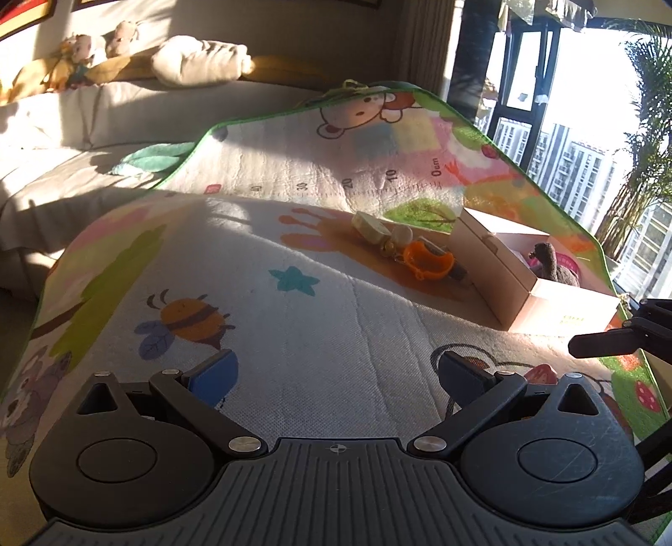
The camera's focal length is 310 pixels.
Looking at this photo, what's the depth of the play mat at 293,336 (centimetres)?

22.4 centimetres

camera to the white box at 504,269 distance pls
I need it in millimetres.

317 millimetres

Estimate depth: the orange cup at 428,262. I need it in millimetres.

354 millimetres

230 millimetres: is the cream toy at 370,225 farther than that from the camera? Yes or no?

yes

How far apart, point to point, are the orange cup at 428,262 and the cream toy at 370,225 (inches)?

3.4 inches

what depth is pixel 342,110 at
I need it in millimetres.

719 millimetres

